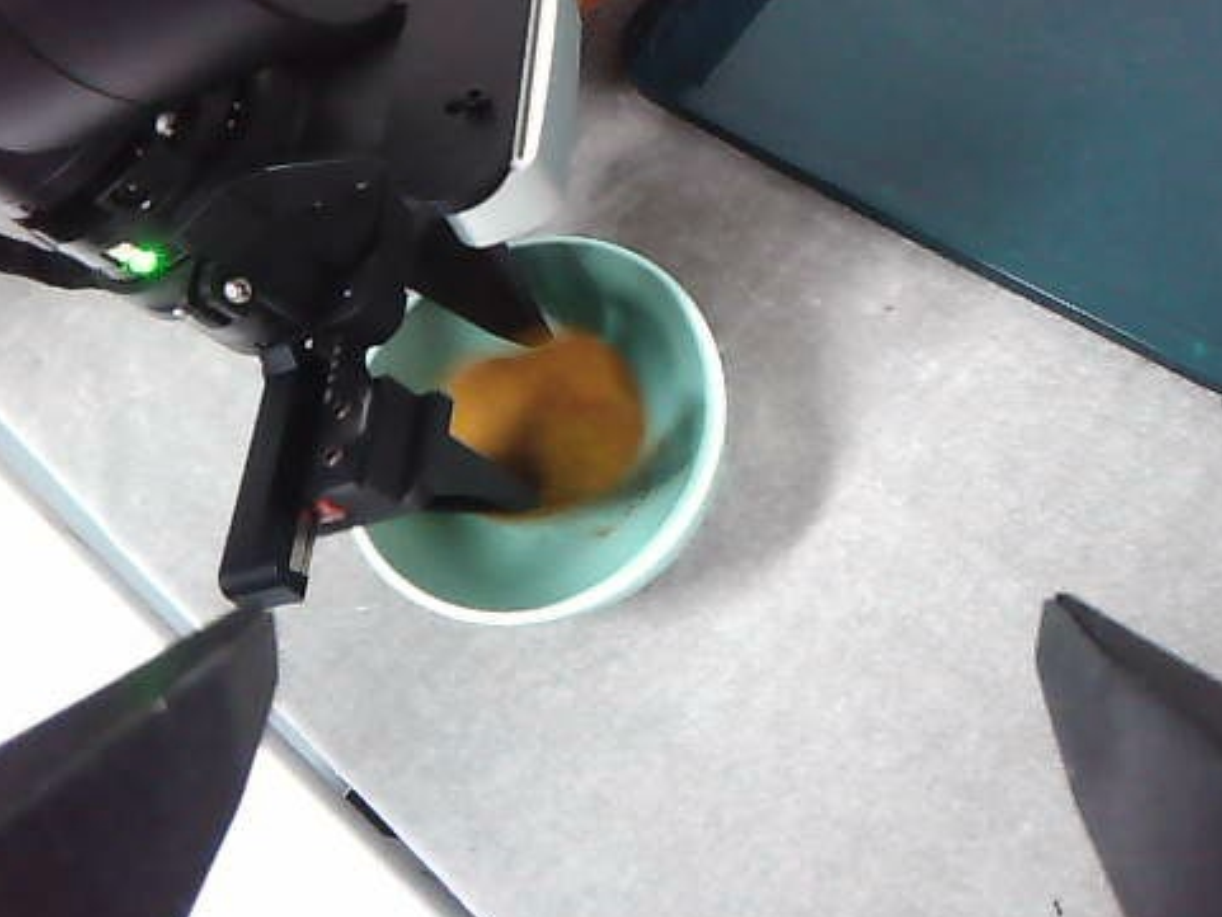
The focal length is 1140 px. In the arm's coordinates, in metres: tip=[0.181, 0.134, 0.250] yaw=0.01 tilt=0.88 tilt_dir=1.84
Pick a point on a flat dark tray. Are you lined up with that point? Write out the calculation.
Flat dark tray: pixel (1045, 69)
Going straight down, the gripper lands at: (897, 823)
Gap right in the picture ≈ 0.071 m
Gap up in the picture ≈ 0.237 m
Picture right, in the arm's axes = (cos(yaw), sin(yaw)) = (cos(0.01), sin(0.01)) = (1.000, 0.010)
Picture up, in the arm's axes = (-sin(yaw), cos(yaw)) = (-0.010, 1.000)
Move = gap right × picture right + gap up × picture up = 0.071 × (1.000, 0.010) + 0.237 × (-0.010, 1.000) = (0.069, 0.238) m
Goal = tip + move = (0.181, 0.134) + (0.069, 0.238) = (0.250, 0.372) m
Distance to move = √(0.069² + 0.238²) = 0.248 m
Lined up (within 0.02 m)? 0.248 ≥ 0.02, so no
